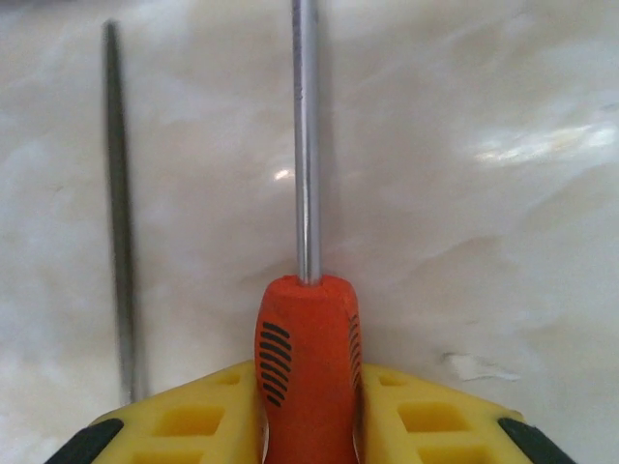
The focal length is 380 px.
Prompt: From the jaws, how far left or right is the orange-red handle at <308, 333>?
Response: 0.1cm to the left

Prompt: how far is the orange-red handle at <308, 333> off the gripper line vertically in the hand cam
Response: 2.5cm up

